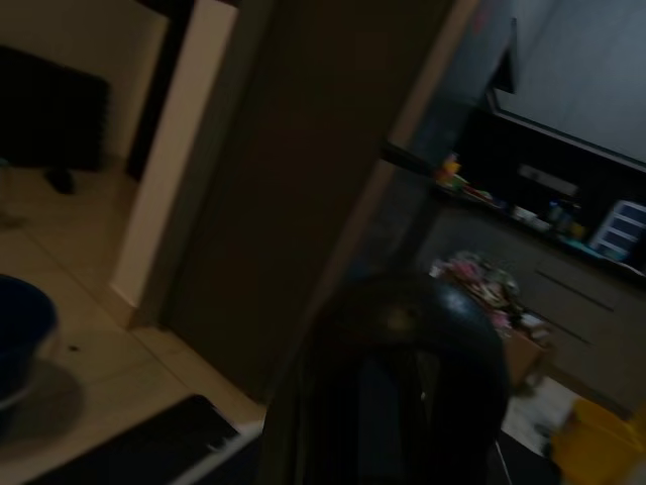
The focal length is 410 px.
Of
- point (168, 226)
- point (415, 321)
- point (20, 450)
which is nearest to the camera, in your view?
point (415, 321)

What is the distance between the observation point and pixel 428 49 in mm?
913

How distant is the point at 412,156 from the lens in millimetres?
1016

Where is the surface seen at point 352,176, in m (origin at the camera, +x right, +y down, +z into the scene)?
(0.067, -0.151, 0.997)

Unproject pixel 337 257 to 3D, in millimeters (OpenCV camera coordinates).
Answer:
(31, 47, 1036)

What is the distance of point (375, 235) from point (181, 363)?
69.6cm

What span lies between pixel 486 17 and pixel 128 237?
1.14 meters

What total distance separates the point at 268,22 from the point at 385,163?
503 mm

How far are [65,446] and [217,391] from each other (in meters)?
0.39

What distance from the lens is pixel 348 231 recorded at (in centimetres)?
101.6

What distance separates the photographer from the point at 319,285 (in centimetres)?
106.1

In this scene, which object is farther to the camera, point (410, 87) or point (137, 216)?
point (137, 216)

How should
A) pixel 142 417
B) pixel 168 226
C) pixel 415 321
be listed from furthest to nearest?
1. pixel 168 226
2. pixel 142 417
3. pixel 415 321

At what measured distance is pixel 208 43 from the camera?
1042 millimetres

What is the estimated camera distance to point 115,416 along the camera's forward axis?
967 millimetres

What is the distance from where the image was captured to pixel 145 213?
1.17 meters

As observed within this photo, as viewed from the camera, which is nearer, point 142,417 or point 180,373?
point 142,417

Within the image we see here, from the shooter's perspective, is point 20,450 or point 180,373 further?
point 180,373

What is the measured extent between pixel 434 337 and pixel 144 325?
1.32 m

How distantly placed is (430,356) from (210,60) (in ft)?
3.58

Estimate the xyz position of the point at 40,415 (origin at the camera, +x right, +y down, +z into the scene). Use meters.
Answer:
(-0.634, 0.396, 0.902)

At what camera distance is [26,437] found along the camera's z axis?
2.812ft

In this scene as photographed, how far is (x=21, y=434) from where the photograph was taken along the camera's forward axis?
857 millimetres
